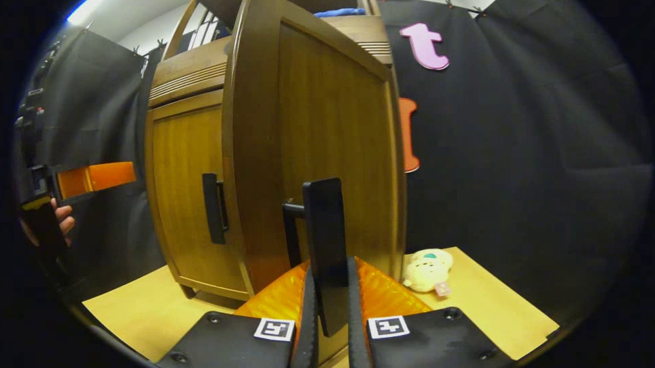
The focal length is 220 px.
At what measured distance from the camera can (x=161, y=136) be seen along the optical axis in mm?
241

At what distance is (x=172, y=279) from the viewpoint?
34.3 centimetres

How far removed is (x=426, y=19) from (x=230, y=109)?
70.9 cm

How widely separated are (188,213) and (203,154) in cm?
9.6

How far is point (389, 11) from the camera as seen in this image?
1.382ft

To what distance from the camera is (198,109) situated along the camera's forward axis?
22.6 centimetres

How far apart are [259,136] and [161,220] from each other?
282 millimetres

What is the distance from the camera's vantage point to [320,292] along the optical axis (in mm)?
108

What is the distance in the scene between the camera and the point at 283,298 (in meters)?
0.09

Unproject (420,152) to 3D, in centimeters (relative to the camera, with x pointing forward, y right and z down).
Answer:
(48.6, 22.4, -8.4)

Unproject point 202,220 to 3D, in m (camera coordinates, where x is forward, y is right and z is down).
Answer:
(0.248, -0.163, 0.057)

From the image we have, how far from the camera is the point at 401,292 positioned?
94 millimetres

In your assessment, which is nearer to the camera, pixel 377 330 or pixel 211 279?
pixel 377 330

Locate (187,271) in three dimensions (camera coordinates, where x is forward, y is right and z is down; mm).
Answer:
(270, -222, 165)

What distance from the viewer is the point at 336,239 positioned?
0.402 feet

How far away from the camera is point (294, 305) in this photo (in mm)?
88

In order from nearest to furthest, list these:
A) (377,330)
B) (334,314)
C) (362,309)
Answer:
(377,330) < (362,309) < (334,314)

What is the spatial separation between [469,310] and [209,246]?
36.9 cm

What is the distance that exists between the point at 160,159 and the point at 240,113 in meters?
0.24

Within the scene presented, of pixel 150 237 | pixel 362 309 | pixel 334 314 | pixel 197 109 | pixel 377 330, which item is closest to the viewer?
pixel 377 330

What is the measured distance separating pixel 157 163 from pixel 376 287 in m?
0.33

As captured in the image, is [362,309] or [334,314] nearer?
[362,309]

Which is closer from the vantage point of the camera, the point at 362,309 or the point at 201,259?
the point at 362,309
